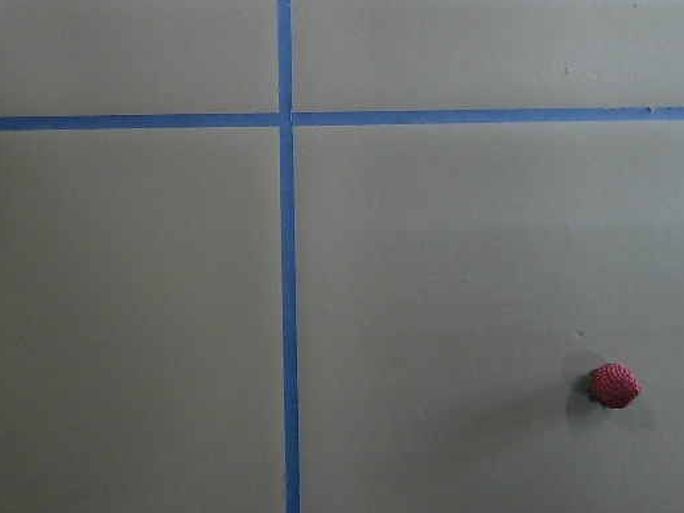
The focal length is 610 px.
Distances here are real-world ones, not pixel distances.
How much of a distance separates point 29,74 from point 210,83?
0.424ft

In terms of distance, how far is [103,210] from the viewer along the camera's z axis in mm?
426

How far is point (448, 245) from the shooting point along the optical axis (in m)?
0.442

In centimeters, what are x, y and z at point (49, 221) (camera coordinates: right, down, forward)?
(-20.6, -2.5, 42.3)

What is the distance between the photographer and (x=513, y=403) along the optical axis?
44.1 centimetres

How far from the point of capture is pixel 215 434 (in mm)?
426

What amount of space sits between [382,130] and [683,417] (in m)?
0.296

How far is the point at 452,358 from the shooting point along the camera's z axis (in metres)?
0.439

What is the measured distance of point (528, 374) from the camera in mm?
443

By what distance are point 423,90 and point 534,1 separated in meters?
0.106

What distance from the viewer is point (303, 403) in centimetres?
43.1

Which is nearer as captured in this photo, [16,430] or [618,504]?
[16,430]

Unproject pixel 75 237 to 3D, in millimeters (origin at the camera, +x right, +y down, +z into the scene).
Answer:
(-187, -13, 424)

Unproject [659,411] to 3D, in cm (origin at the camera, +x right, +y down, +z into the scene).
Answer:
(22.5, 11.0, 44.8)

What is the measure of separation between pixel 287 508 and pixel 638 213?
32.6 centimetres

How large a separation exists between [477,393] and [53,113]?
36.0 cm

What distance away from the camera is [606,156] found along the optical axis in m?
0.453

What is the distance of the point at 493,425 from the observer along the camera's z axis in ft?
1.442

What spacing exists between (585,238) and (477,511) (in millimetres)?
207
